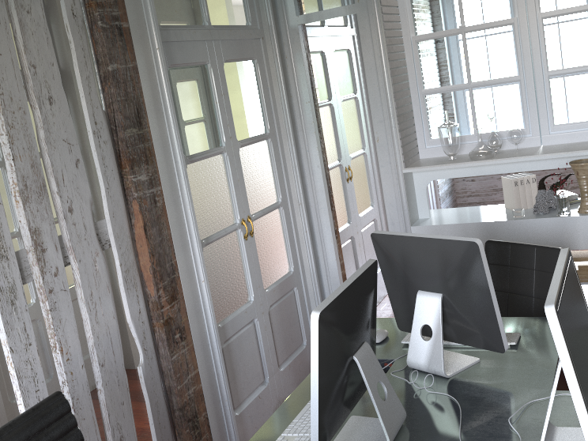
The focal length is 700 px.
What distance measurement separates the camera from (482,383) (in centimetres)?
232

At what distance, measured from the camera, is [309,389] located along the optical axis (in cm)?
251

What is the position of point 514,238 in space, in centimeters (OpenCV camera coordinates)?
(124, 10, 390)

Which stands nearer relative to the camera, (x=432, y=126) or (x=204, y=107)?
(x=204, y=107)

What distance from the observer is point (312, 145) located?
14.0 ft

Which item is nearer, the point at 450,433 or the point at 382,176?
the point at 450,433

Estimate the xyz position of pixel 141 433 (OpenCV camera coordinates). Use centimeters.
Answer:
(-86, 121, 405)

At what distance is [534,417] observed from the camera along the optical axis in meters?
2.06

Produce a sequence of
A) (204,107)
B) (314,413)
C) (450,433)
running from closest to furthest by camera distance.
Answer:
(314,413), (450,433), (204,107)

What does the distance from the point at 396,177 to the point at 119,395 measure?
204 cm

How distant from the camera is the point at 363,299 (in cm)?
208

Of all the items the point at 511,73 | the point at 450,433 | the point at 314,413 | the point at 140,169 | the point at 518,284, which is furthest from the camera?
the point at 511,73

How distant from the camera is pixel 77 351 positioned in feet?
8.60

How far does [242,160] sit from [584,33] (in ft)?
6.62

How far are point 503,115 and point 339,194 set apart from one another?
1.35 metres

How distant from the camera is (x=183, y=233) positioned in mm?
3186

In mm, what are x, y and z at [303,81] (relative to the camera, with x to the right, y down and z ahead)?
(55, -838, 4198)

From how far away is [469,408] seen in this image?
2175 millimetres

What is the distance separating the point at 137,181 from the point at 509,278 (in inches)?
68.3

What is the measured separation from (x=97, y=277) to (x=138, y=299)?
0.26m

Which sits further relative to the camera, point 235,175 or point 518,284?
point 235,175

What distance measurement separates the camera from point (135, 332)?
2.92 metres

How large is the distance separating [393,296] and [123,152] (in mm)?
1237
